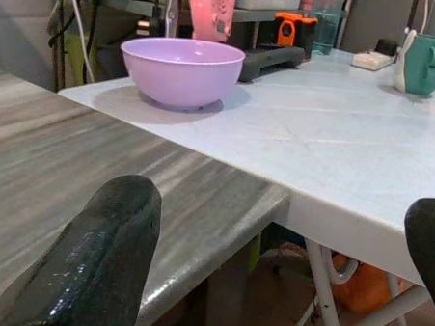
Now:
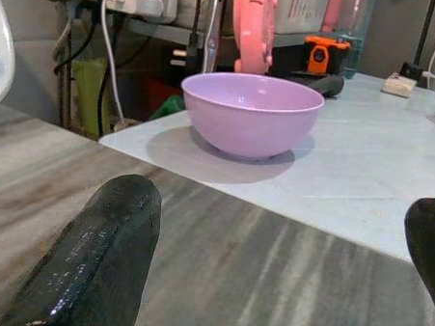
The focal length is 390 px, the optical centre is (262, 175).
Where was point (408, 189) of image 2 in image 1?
[308, 135]
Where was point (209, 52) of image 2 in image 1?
[169, 23]
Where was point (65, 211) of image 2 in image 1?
[3, 132]
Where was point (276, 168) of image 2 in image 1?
[199, 115]
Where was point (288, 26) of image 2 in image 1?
[259, 2]
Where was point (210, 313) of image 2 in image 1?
[79, 193]
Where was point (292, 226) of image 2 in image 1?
[182, 151]
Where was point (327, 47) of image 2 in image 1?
[294, 22]
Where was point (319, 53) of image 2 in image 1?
[287, 28]
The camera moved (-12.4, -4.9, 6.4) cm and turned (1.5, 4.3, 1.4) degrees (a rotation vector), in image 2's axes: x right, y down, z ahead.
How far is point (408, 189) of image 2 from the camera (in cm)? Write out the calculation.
In image 1: (308, 135)
Lens distortion: small
Corrected for the turn = (308, 135) rotated by (-1.5, -4.3, -1.4) degrees = (278, 145)
Shift in x = 278 - 408 = -130 px
Pixels from centre = 278 - 262 = 16 px
Depth = (focal length * move right - pixels from centre * move ahead) / shift = (390 * (-12.4) - 16 * 6.4) / (-130) = (-4836 - 102.4) / (-130) = -4938.4 / (-130) = 38.0 cm
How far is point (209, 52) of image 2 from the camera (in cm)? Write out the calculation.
In image 1: (169, 23)
Lens distortion: small
Corrected for the turn = (169, 23) rotated by (-1.5, -4.3, -1.4) degrees = (135, 34)
Shift in x = 135 - 209 = -74 px
Pixels from centre = 135 - 262 = -127 px
Depth = (focal length * move right - pixels from centre * move ahead) / shift = (390 * (-12.4) - (-127) * 6.4) / (-74) = (-4836 - (-812.8)) / (-74) = -4023.2 / (-74) = 54.4 cm
